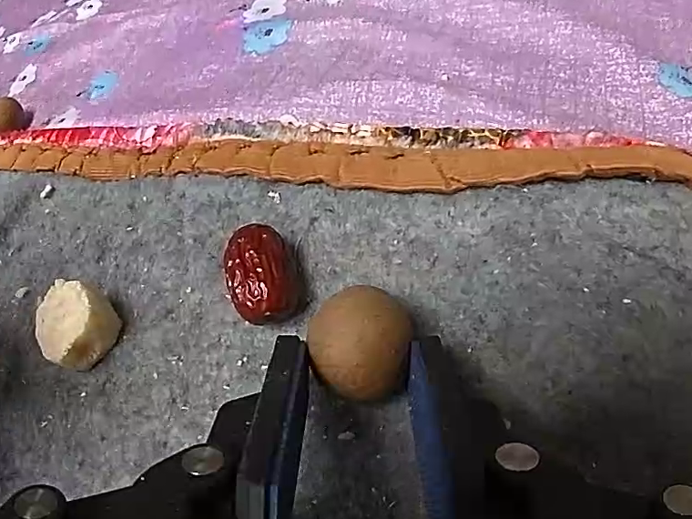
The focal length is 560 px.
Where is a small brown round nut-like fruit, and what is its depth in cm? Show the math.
Location: (361, 332)
Opposite edges: (347, 397), (368, 286)
Size in the image = √((368 − 347)² + (397 − 286)²) = 113 px
Real size ≈ 2.5 cm
Distance = focal length × real size / size in the image = 560 × 2.5 / 113 = 12.4 cm
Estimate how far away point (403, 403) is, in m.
0.124
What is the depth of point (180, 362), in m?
0.145
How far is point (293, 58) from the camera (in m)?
0.222
